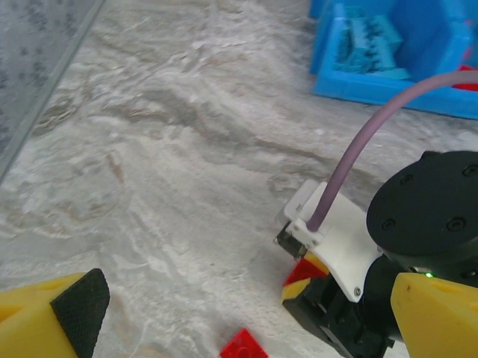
What is the lateral distance, with direction, from the gripper tips to the blue bin seen at (437, 35), in m?

right 0.241

Along the gripper's pointing direction, how far is the fingertip plane from the red lego seen at (243, 346), in m? Number only.

0.100

Estimate how much forward motion is left before the fingertips draw even with the blue bin seen at (437, 35). Report lengths in m. Number only.

0.343

With depth held fixed, what translation aligns the gripper with the red lego seen at (243, 346), in m?

left 0.002, then down 0.173

